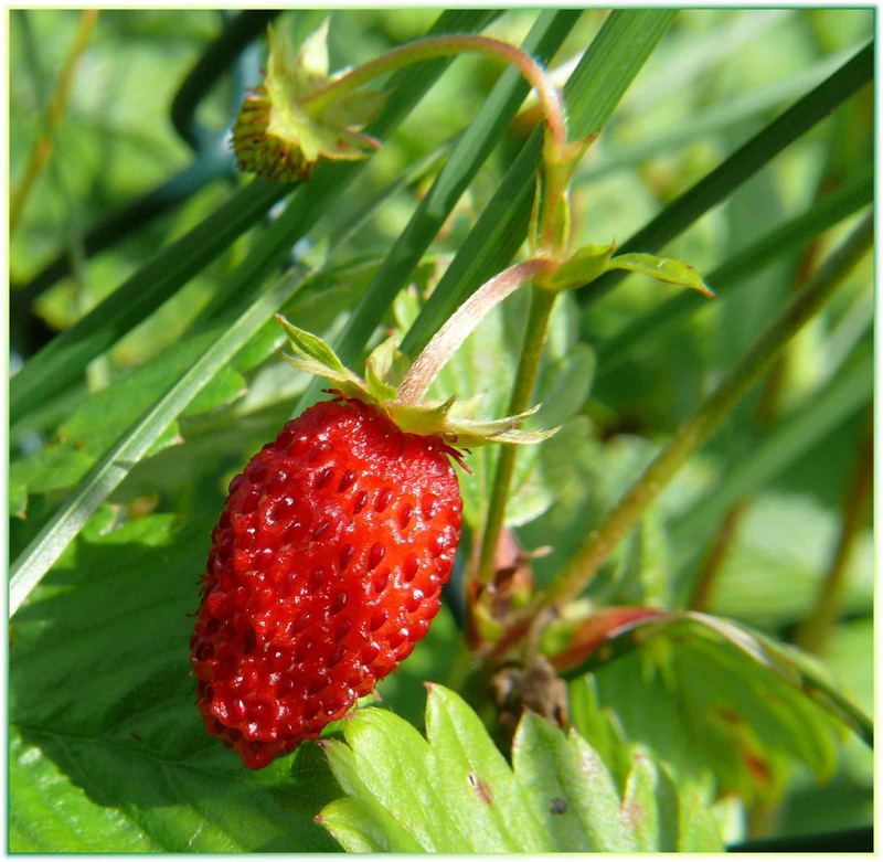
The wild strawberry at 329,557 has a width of 1.0 cm.
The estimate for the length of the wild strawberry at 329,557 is 1.8 cm.
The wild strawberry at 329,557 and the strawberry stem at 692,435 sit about 2.7 cm from each other.
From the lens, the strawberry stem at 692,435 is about 9.2 cm away.
